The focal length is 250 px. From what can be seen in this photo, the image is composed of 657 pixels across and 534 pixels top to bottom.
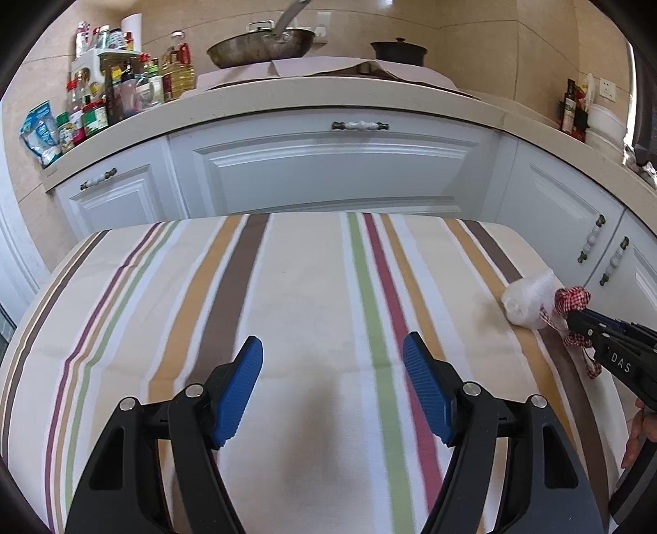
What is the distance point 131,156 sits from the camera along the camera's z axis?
0.356 meters

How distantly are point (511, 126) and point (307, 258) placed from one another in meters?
0.635

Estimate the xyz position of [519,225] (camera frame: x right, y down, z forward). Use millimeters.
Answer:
(505, -137, 532)

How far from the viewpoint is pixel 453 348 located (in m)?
0.168

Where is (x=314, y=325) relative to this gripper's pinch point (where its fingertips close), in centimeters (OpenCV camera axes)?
(-1.3, 0.2, 5.6)

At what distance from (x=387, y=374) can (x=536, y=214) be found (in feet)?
1.991

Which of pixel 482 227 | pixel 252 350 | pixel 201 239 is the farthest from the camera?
pixel 482 227

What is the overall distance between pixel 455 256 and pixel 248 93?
0.435 m

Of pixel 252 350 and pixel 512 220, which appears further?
pixel 512 220

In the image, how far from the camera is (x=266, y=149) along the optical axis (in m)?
0.452

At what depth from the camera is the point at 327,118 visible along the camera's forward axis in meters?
0.429

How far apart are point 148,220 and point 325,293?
0.511m

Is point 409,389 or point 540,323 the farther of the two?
point 540,323

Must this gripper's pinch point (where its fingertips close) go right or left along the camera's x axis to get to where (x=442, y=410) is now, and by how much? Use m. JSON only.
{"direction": "right", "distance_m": 0.037}

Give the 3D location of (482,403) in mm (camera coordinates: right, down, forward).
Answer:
(50, 42, 64)

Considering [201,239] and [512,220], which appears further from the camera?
[512,220]

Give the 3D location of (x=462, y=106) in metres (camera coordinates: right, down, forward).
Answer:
(0.301, -0.393, 0.425)

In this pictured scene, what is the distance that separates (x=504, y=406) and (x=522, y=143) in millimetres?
683

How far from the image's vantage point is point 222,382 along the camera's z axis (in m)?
0.082

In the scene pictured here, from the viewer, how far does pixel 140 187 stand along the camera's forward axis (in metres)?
0.408

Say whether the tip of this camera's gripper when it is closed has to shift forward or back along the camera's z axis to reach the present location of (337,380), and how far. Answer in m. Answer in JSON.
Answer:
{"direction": "forward", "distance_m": 0.022}

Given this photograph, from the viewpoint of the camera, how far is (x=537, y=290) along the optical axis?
0.161 m

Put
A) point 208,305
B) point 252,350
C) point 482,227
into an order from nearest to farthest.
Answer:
point 252,350 → point 208,305 → point 482,227

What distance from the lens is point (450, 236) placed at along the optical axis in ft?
0.923

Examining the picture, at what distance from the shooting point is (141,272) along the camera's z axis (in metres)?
0.230

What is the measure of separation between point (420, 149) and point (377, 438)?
0.580 meters

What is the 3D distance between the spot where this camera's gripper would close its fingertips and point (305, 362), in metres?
0.044
